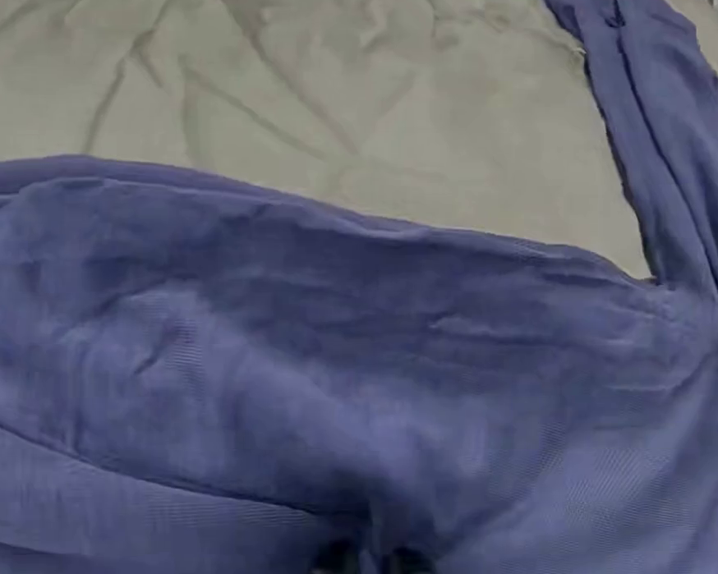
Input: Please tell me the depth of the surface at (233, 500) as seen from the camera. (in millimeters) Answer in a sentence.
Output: The camera is separated from the surface at (233, 500) by 92 millimeters.
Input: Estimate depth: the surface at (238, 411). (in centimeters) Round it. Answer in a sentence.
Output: The camera is separated from the surface at (238, 411) by 10 centimeters.
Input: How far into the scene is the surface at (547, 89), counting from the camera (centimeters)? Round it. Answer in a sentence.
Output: From the viewpoint of this photo, the surface at (547, 89) is 21 centimeters away.
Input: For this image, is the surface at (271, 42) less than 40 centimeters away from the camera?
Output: Yes.
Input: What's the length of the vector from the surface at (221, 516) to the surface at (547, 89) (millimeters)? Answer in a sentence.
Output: Taking depth into account, the surface at (221, 516) and the surface at (547, 89) are 223 millimeters apart.
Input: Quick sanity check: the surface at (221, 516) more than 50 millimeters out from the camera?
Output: Yes.
